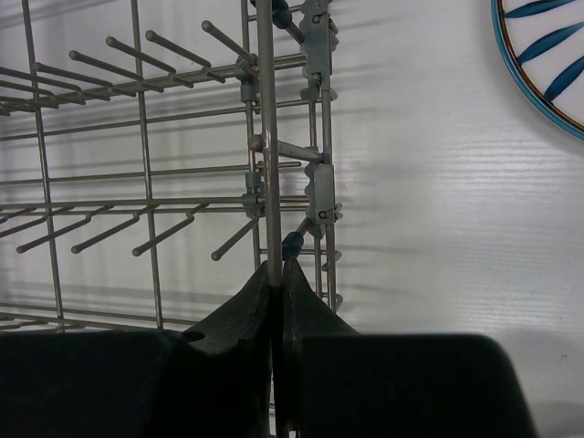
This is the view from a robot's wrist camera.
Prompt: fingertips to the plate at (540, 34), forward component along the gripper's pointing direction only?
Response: 12.9 cm

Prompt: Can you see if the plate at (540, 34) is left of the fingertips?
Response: nope

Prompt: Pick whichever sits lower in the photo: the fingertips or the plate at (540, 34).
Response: the fingertips

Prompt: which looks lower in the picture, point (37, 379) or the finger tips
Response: point (37, 379)

